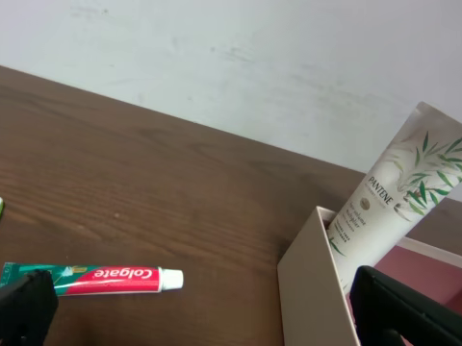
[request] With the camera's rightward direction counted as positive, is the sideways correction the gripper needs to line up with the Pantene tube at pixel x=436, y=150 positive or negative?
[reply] positive
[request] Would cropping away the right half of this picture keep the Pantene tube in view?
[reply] no
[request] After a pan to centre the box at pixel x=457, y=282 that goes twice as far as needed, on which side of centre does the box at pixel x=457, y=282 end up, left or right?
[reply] left
